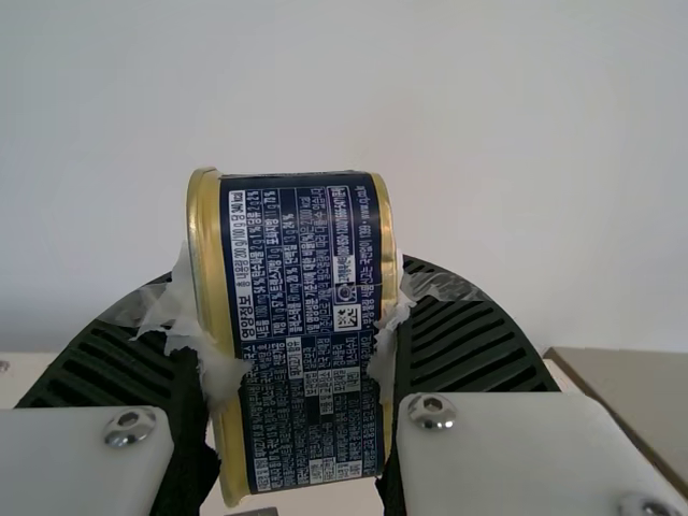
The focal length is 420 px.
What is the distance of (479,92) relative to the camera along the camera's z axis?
494 mm

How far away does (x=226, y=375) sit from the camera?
96 mm

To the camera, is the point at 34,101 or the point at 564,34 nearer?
the point at 34,101

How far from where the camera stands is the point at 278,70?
0.434m

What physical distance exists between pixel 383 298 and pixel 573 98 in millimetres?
539

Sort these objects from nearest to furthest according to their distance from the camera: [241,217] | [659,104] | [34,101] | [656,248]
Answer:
1. [241,217]
2. [34,101]
3. [659,104]
4. [656,248]

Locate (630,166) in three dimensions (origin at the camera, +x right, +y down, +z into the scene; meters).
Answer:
(0.411, -0.122, 0.597)

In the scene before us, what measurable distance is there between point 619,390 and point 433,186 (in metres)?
0.545

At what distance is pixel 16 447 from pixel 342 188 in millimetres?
75

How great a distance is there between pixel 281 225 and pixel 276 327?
24mm

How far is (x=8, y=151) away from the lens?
1.214ft

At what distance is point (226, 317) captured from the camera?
3.76 inches

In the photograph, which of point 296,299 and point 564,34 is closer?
point 296,299

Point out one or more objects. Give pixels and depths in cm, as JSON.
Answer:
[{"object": "can", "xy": [311, 323], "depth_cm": 9.9}]

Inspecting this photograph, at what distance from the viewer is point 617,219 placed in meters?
0.659

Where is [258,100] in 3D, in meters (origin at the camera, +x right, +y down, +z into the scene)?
(-0.090, -0.157, 0.437)

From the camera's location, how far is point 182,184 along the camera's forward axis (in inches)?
17.56

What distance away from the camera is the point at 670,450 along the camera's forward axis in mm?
637
